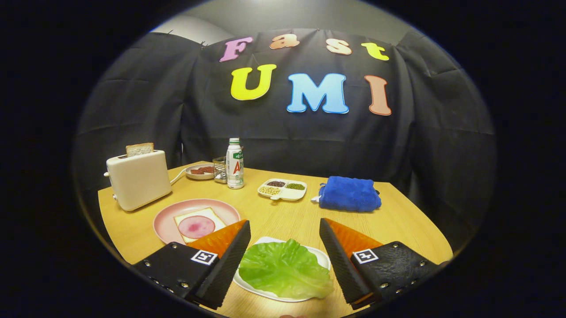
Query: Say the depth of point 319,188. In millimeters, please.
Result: approximately 558 mm
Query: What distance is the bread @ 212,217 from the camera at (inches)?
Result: approximately 10.9 in
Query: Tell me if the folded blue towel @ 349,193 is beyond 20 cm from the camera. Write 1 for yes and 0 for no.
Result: 1
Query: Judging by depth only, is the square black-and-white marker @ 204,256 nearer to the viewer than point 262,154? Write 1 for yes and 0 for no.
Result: 1
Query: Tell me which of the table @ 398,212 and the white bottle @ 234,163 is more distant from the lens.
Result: the white bottle
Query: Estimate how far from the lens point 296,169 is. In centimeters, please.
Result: approximately 83.6 cm
